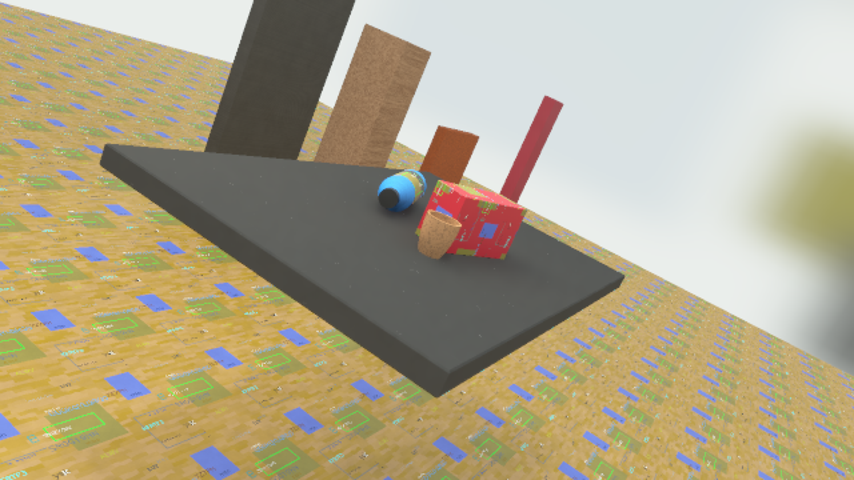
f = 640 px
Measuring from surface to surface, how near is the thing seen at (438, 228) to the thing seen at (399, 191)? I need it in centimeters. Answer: 9
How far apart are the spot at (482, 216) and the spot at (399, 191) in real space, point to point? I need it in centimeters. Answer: 14
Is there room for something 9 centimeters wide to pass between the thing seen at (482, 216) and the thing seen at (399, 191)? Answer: No
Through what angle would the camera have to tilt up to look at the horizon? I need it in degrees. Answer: 15
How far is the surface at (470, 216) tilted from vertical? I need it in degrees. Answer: 0
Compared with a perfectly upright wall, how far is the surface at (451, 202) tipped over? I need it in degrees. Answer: 0
